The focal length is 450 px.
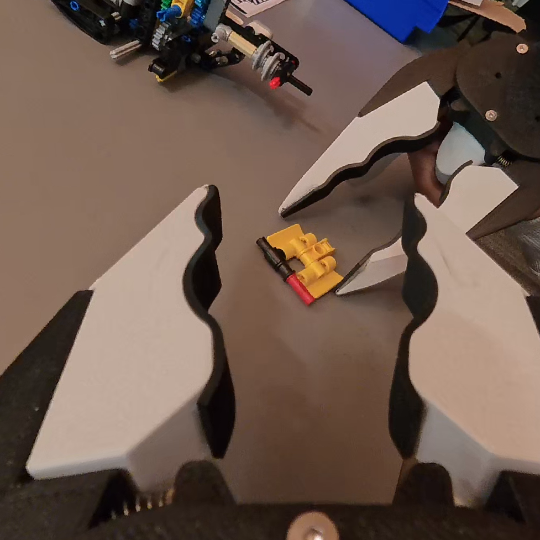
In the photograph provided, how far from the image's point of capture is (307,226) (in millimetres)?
243

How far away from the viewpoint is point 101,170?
208mm

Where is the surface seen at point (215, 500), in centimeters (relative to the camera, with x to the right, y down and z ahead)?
(-0.6, 2.9, 6.1)

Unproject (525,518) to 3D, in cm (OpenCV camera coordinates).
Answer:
(3.3, 3.1, 5.5)

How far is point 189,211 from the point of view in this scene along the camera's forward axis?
0.120m

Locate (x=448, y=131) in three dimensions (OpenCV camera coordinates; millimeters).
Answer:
(102, -79, 235)

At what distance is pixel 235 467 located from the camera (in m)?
0.161

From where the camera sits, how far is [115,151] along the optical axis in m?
0.217

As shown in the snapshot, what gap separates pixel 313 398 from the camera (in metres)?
0.187

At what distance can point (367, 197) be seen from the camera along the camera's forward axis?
0.928 ft

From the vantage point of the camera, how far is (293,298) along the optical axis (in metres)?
0.212

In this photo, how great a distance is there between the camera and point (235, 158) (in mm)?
250
